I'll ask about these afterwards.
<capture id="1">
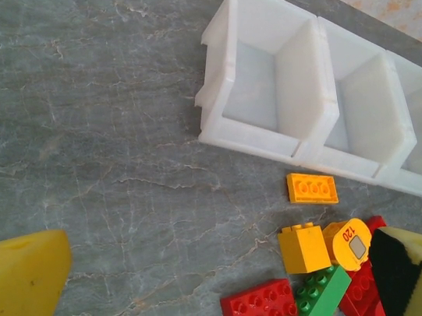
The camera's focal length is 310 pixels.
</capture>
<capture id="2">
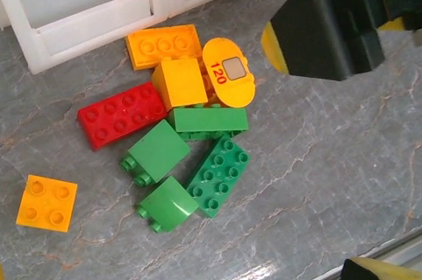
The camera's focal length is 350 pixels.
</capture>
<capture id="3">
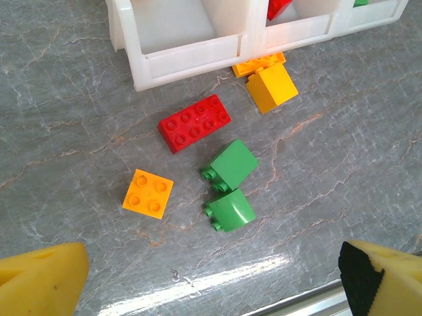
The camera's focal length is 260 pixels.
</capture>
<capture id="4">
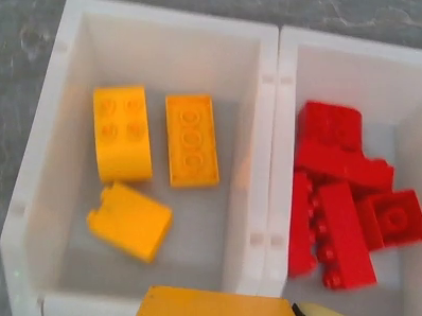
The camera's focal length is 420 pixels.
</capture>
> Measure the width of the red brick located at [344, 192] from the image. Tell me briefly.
Approximately 2.8 cm.
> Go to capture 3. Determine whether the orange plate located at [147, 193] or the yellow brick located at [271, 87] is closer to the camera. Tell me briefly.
It looks like the orange plate is nearer.
